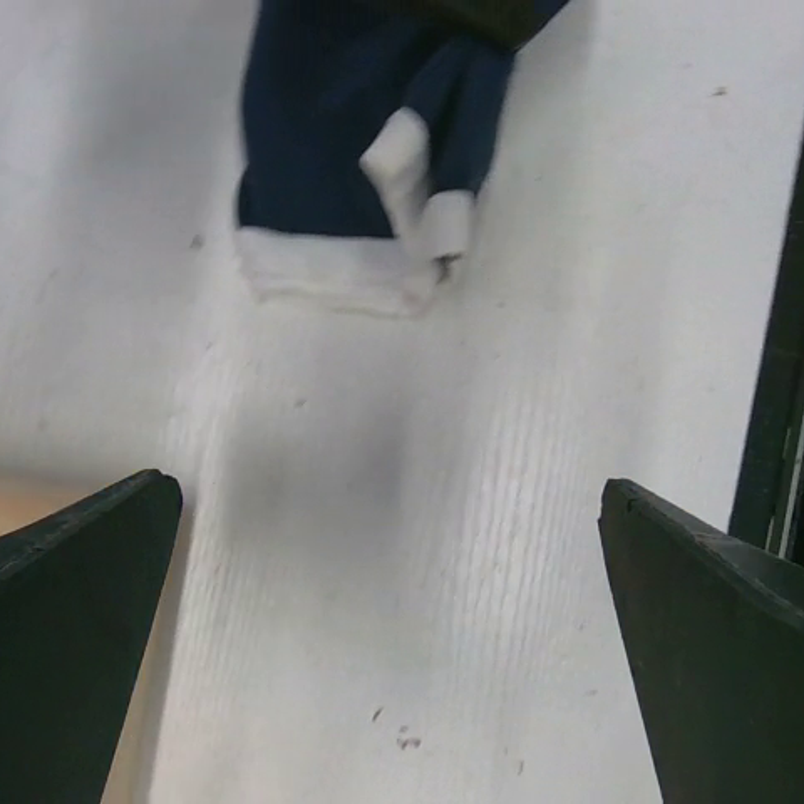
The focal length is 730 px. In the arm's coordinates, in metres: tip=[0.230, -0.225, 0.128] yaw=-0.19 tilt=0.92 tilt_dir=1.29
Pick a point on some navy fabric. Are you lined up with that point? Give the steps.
Navy fabric: at (352, 59)
Spot straight below the gripper: (363, 465)
Error right in the image ≈ -0.005 m
Error up in the image ≈ 0.147 m
Image right, in the arm's axes = (cos(yaw), sin(yaw)) = (cos(-0.19), sin(-0.19)) = (0.982, -0.189)
Image up, in the arm's axes = (-sin(yaw), cos(yaw)) = (0.189, 0.982)
Move = error right × image right + error up × image up = -0.005 × (0.982, -0.189) + 0.147 × (0.189, 0.982) = (0.023, 0.145) m
Target = tip + move = (0.230, -0.225) + (0.023, 0.145) = (0.253, -0.080) m
Length of the move = √(0.023² + 0.145²) = 0.147 m
Lined up (within 0.02 m)? 0.147 ≥ 0.02, so no
